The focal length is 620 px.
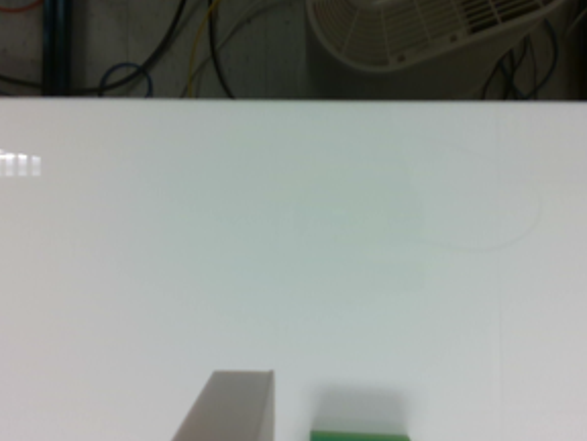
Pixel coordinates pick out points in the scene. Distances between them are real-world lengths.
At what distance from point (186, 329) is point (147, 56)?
3.767ft

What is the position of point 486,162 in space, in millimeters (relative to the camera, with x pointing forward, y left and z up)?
(377, -116, 35)

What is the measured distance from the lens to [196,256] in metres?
0.378

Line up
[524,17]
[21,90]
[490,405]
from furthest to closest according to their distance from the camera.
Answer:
1. [21,90]
2. [524,17]
3. [490,405]

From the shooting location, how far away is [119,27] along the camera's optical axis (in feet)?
4.642

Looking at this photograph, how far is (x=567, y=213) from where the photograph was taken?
0.373 m

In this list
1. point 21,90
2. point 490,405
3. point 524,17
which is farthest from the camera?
point 21,90

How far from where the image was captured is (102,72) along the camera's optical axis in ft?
4.631

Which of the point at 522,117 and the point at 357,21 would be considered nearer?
the point at 522,117

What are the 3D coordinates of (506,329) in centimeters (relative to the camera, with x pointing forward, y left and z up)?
(37.2, -12.7, -6.5)

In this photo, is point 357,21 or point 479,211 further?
point 357,21

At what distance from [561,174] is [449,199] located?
6.9 centimetres

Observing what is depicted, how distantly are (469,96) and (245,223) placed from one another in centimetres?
108.7

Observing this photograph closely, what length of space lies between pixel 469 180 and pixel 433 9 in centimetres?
64.9

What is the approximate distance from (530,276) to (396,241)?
0.082 meters

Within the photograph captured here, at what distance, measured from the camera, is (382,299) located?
0.374 meters

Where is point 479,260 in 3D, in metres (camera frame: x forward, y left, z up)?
(0.374, -0.112, -0.024)

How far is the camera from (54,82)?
1.384 m

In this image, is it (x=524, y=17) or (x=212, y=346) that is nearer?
(x=212, y=346)

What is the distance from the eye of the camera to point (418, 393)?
0.372 m

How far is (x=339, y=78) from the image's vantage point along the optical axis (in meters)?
1.014

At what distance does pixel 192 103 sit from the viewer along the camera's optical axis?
1.265ft

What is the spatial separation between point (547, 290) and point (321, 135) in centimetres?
16.4
